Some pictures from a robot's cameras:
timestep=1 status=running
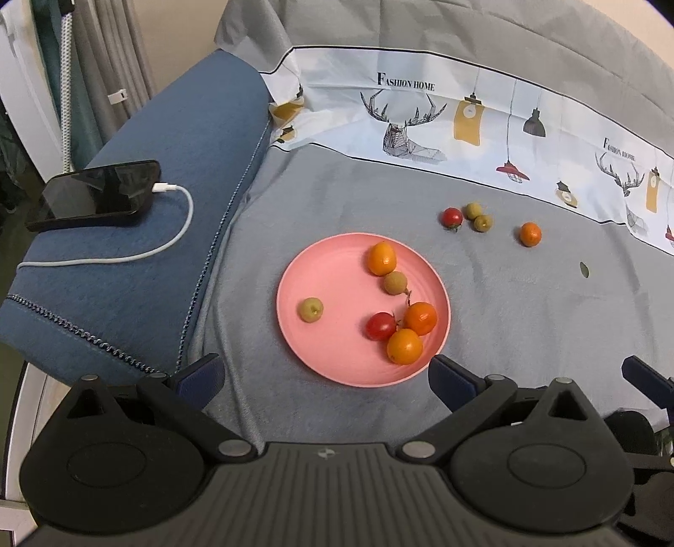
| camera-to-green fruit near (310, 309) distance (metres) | 0.339 |
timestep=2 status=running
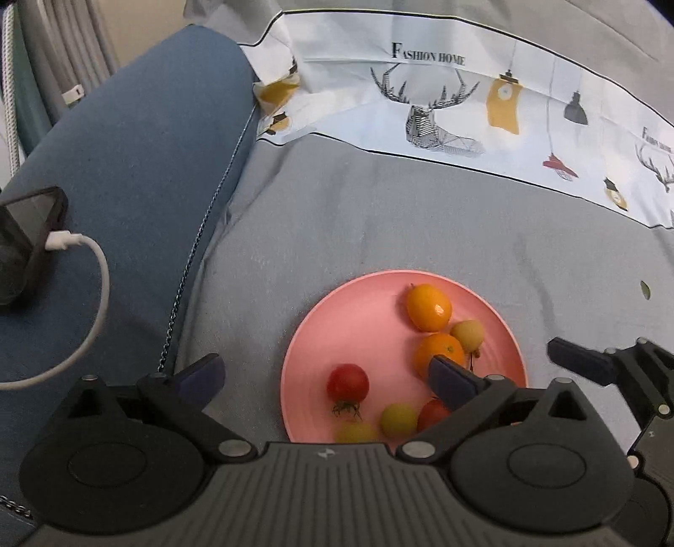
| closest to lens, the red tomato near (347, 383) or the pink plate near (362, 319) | red tomato |
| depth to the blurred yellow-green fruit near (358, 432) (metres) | 0.204 |
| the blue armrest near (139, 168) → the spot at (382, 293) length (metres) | 0.219 |
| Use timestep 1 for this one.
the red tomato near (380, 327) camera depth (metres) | 0.325 |
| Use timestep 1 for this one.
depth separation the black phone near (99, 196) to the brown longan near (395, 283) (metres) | 0.133 |
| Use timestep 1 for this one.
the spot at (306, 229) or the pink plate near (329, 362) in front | pink plate near (329, 362) |
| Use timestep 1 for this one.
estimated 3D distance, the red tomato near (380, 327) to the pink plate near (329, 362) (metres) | 0.066 |
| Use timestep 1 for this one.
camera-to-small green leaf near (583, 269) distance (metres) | 0.403 |
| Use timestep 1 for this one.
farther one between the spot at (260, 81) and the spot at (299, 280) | spot at (260, 81) |
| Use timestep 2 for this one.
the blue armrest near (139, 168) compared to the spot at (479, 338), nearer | blue armrest near (139, 168) |
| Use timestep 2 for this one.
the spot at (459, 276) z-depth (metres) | 0.291 |
